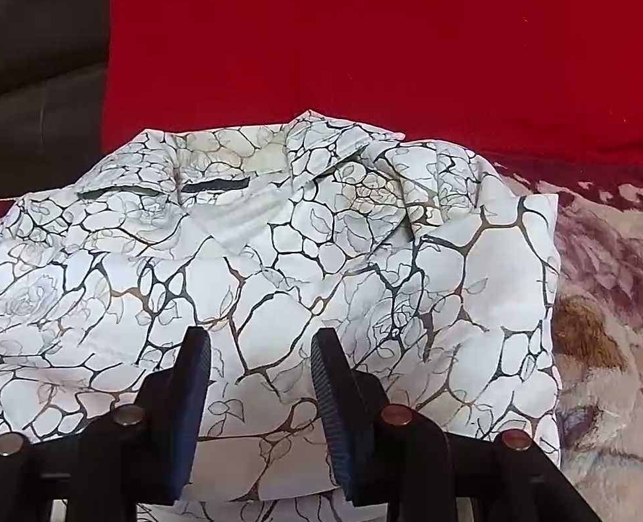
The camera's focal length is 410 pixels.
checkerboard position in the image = Not visible.
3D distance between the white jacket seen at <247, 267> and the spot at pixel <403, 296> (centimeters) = 10.1
